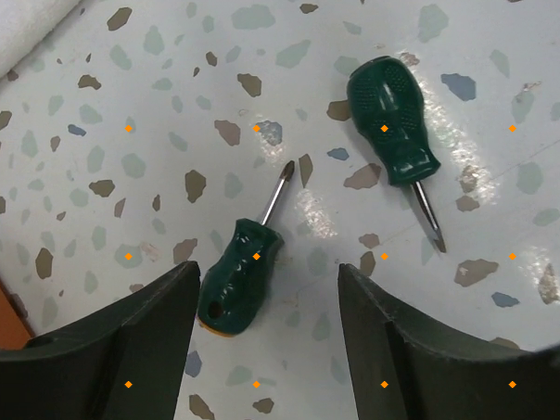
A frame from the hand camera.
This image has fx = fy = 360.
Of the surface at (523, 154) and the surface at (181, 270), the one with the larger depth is the surface at (523, 154).
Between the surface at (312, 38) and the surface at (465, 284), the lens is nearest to the surface at (465, 284).
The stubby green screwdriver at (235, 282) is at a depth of 180 mm.
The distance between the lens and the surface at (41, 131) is 260 mm.
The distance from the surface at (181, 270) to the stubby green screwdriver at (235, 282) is 52 mm.
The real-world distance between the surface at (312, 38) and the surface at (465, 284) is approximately 156 mm.
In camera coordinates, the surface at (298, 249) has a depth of 202 mm.
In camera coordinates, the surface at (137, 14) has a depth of 240 mm.
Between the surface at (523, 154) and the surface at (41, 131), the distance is 303 mm.
